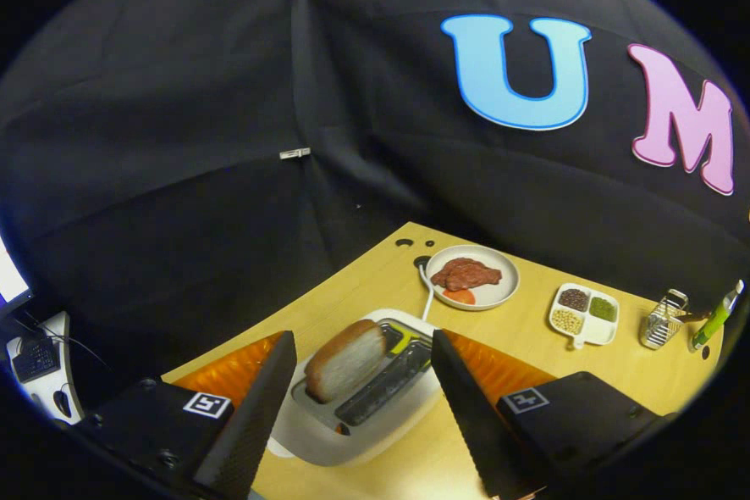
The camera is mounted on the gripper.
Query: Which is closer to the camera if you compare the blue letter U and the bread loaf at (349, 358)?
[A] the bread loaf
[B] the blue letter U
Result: A
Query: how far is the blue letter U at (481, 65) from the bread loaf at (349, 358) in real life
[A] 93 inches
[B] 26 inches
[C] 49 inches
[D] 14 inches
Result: B
